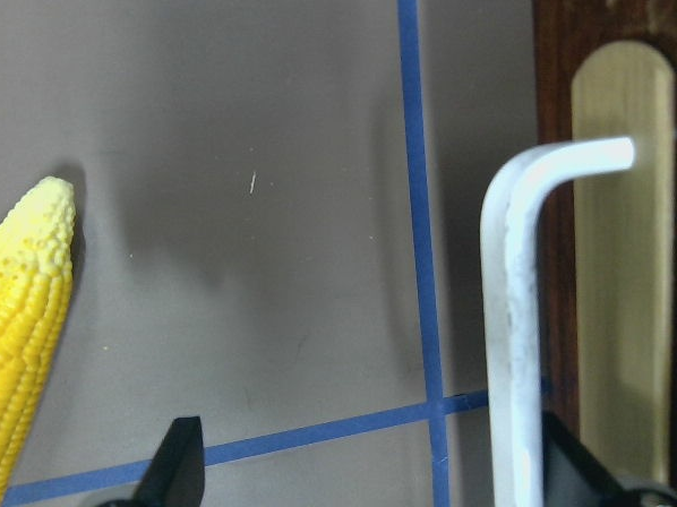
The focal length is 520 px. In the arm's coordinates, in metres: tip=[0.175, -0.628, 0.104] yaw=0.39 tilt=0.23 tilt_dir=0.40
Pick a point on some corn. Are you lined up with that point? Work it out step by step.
Corn: pixel (11, 289)
Where the gripper would land: (295, 330)
Gap right in the image ~ -0.113 m
Gap up in the image ~ 0.037 m
Image right, in the arm's axes = (cos(yaw), sin(yaw)) = (cos(0.39), sin(0.39)) = (0.925, 0.380)
Image up, in the arm's axes = (-sin(yaw), cos(yaw)) = (-0.380, 0.925)
Move = gap right * image right + gap up * image up = -0.113 * (0.925, 0.380) + 0.037 * (-0.380, 0.925) = (-0.119, -0.009) m
Target = tip + move = (0.175, -0.628) + (-0.119, -0.009) = (0.056, -0.637) m
Length of the move = sqrt((-0.119)**2 + (-0.009)**2) = 0.119 m
Lined up (within 0.02 m)? 0.119 >= 0.02, so no
